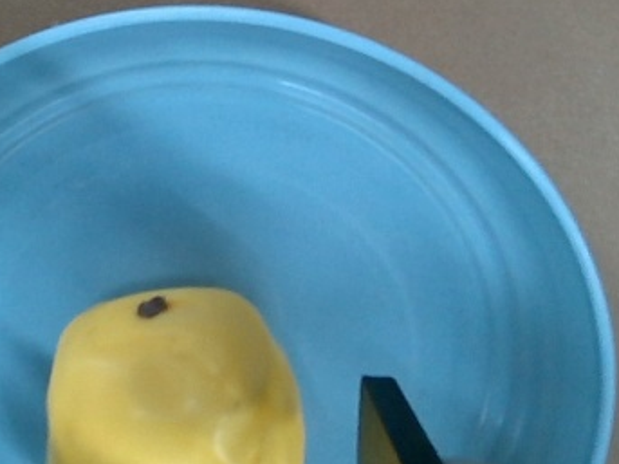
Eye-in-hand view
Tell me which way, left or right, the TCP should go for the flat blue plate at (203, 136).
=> right
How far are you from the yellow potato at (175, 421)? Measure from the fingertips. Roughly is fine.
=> approx. 26 millimetres
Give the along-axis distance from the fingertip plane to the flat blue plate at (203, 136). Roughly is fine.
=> approx. 12 millimetres
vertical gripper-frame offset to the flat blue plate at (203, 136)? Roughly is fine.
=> 59 millimetres up
